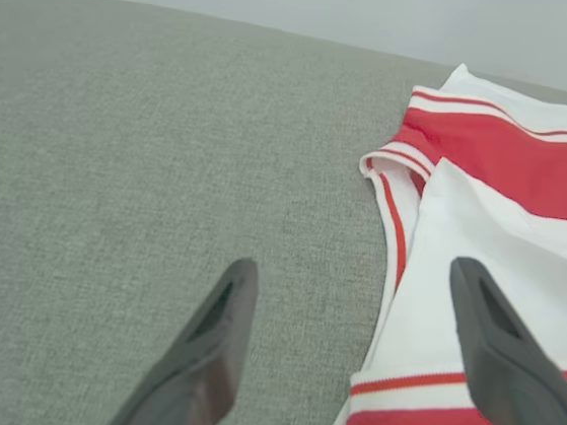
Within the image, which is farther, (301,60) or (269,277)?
(301,60)

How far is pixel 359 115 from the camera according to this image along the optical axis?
294 mm

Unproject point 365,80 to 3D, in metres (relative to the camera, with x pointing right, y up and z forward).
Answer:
(0.056, 0.091, 0.340)

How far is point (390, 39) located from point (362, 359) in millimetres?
496

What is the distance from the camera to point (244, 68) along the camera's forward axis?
33.3 centimetres

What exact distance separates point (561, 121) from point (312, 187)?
19.8 centimetres

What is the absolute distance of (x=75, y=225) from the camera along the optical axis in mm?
205

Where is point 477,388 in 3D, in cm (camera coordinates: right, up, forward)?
(3.3, -3.1, 8.2)

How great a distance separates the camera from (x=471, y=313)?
0.087 metres

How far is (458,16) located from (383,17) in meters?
0.087

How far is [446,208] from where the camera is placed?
0.695ft

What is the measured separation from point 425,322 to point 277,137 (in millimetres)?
133

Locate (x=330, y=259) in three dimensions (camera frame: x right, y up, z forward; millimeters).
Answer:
(19, -19, 200)

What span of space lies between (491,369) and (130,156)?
20.1 cm

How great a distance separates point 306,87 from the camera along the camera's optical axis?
317 millimetres

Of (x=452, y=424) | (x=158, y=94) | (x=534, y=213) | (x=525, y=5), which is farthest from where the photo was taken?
(x=525, y=5)

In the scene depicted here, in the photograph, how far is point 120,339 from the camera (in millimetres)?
170

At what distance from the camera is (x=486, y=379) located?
0.079m

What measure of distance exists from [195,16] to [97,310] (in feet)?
1.019

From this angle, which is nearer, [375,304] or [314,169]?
[375,304]

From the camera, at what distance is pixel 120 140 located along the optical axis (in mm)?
250

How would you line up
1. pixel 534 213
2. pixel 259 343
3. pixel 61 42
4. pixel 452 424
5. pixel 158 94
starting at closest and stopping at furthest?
pixel 452 424
pixel 259 343
pixel 534 213
pixel 158 94
pixel 61 42

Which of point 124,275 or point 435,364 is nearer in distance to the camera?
point 435,364
